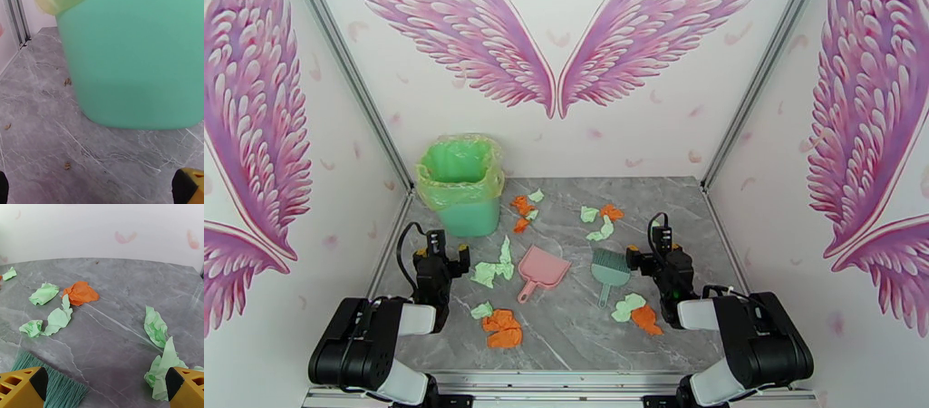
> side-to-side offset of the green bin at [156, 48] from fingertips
Right 45 millimetres
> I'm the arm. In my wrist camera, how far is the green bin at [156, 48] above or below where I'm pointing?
Up 47 millimetres
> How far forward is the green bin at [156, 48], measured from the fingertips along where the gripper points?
74 millimetres
